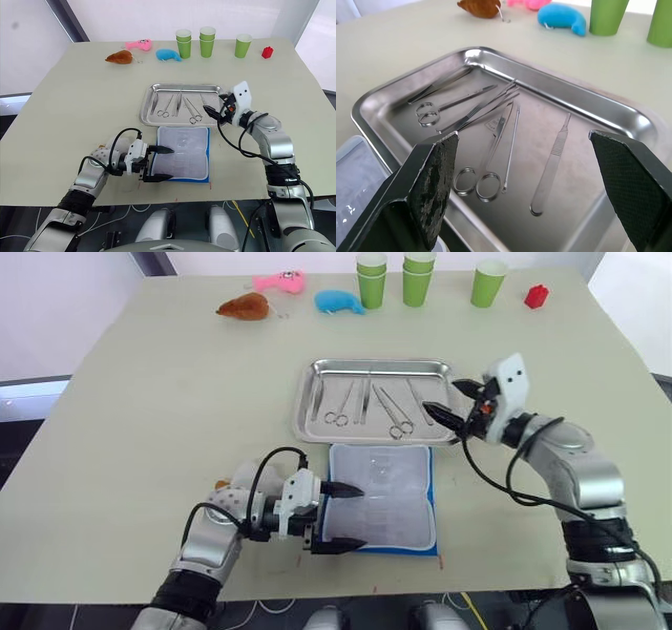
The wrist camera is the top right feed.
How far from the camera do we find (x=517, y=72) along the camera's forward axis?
27.8 centimetres

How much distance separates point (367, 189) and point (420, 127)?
0.262 ft

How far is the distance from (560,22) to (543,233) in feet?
1.316

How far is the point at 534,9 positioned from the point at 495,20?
0.108 m

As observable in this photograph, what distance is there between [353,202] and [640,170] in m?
0.209

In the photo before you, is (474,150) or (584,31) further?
(584,31)

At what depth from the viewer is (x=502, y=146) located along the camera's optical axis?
203 millimetres

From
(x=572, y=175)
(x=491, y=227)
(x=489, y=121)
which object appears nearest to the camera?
(x=491, y=227)

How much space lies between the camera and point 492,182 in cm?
17.4

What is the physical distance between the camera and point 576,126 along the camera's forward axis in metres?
0.216

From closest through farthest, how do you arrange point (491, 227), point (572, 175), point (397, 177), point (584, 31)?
point (397, 177), point (491, 227), point (572, 175), point (584, 31)

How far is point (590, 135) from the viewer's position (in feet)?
0.338

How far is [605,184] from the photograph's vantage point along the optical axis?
88 mm

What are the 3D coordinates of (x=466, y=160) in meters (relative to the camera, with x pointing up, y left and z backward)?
(-0.035, 0.036, -0.194)

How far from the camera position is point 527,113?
23.6cm

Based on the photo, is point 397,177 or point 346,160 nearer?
point 397,177

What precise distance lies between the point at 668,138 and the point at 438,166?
0.586 ft

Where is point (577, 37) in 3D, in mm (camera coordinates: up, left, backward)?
(166, -142, -394)

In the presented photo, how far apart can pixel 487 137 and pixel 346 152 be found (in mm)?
144

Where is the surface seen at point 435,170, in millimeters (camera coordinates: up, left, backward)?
(-16, 24, -72)

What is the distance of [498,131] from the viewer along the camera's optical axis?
0.219 metres

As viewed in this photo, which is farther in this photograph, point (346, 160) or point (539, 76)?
point (539, 76)

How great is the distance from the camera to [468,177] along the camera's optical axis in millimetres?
179
